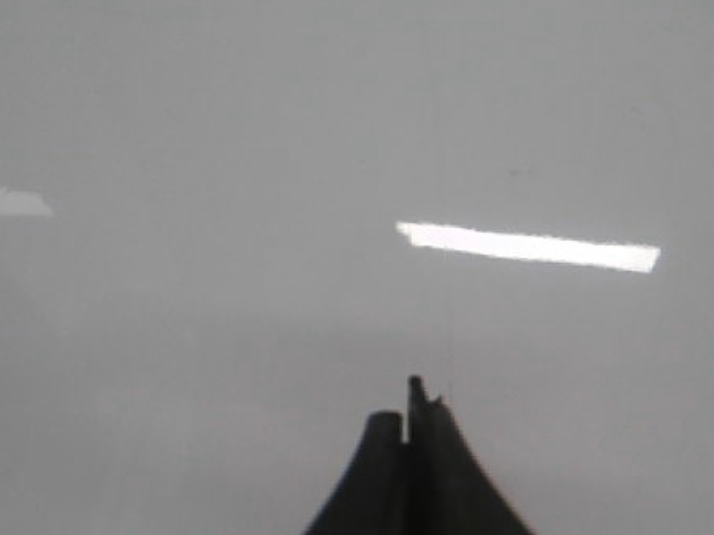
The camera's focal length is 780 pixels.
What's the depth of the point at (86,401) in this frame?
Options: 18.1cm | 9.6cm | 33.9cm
33.9cm
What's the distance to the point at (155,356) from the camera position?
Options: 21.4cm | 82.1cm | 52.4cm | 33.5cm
33.5cm
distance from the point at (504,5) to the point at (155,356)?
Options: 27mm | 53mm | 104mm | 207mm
207mm
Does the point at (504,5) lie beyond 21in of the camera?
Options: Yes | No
No
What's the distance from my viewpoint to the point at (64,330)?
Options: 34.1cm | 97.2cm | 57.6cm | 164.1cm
34.1cm
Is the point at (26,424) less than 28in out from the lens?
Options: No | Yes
Yes
